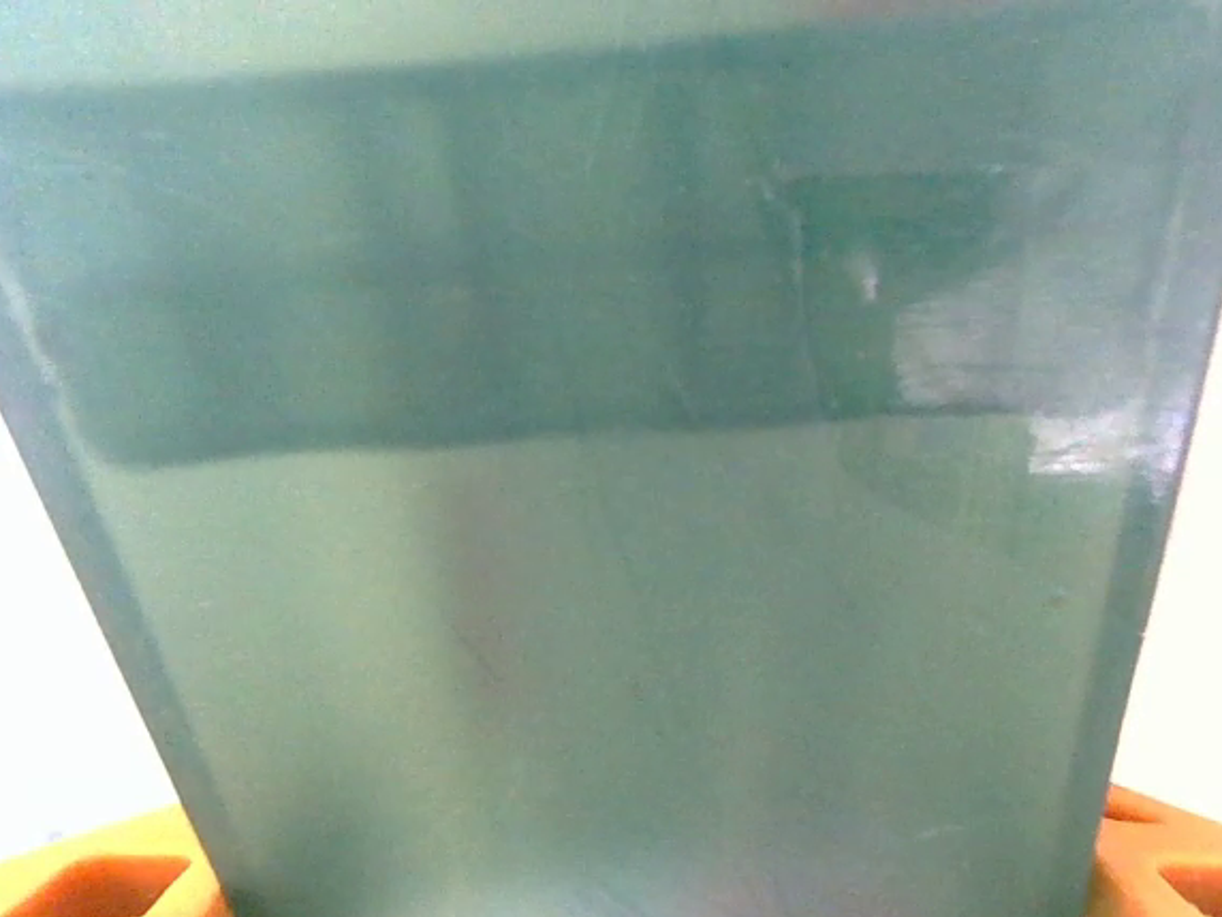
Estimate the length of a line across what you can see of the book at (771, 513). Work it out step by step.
Actual span ≈ 7.4 cm
Edges: (50, 513), (1171, 513)
Apparent span = 1171 - 50 = 1121 px
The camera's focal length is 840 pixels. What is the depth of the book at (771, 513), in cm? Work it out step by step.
Distance = focal length * actual span / apparent span = 840 * 7.4 / 1121 = 5.5 cm
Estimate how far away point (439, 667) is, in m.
0.06
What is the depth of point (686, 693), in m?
0.06
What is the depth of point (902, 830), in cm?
6.5
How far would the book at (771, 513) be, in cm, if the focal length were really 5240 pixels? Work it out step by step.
Distance = focal length * actual span / apparent span = 5240 * 7.4 / 1121 = 34.6 cm
